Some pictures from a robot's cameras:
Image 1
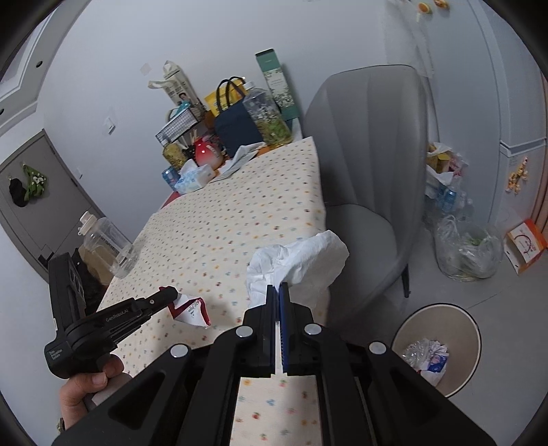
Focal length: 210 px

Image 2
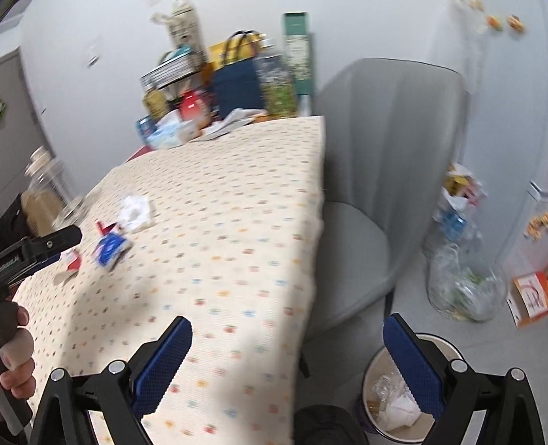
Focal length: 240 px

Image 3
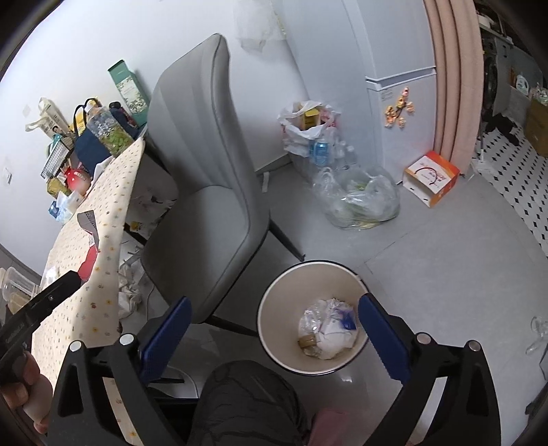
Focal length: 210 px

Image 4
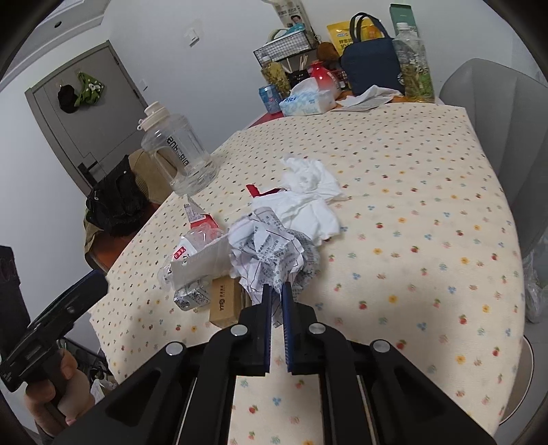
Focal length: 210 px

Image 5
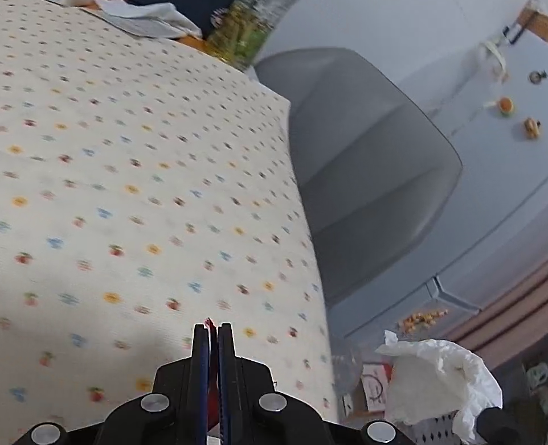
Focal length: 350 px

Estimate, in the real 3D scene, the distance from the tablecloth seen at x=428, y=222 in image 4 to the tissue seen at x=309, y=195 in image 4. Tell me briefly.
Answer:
Estimated: 136 millimeters.
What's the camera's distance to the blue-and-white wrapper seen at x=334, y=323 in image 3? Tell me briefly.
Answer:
Its depth is about 568 millimeters.
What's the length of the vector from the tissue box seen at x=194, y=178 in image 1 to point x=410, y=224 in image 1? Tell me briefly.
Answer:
Approximately 653 millimeters.
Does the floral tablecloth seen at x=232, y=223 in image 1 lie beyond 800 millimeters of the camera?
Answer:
No.
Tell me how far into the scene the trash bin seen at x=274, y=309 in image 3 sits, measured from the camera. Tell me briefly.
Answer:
The trash bin seen at x=274, y=309 in image 3 sits about 479 millimeters away.
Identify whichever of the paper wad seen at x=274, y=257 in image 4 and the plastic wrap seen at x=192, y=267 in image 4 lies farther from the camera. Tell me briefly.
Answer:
the plastic wrap
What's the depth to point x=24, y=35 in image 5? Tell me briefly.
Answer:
Depth: 270 millimeters.
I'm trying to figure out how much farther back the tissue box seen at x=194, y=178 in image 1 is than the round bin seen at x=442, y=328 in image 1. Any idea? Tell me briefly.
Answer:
Looks like 235 millimeters.
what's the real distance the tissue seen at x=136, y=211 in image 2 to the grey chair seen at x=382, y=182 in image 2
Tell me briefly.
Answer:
Somewhere around 584 millimeters.
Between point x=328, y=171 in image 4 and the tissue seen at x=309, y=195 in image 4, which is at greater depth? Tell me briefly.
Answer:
Point x=328, y=171 in image 4 is deeper.
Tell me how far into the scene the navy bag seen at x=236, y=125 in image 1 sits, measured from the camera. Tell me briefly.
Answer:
I'd say 650 millimeters.
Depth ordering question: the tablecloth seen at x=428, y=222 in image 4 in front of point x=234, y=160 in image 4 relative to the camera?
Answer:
Yes.
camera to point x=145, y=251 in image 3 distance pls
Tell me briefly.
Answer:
It's roughly 681 millimeters from the lens.
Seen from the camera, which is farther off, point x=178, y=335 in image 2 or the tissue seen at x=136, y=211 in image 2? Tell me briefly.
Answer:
The tissue seen at x=136, y=211 in image 2.
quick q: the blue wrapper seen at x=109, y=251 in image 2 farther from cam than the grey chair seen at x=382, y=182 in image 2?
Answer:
No.
